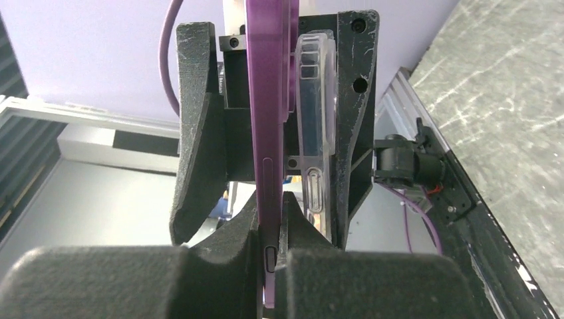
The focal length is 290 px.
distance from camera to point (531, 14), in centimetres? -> 42.4 centimetres
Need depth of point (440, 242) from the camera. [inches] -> 20.5 inches
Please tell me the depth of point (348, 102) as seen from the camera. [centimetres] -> 14.4 centimetres
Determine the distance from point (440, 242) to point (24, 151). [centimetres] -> 333.8 centimetres
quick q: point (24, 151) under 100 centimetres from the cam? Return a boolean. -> false
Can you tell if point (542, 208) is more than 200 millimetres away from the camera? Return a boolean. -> true
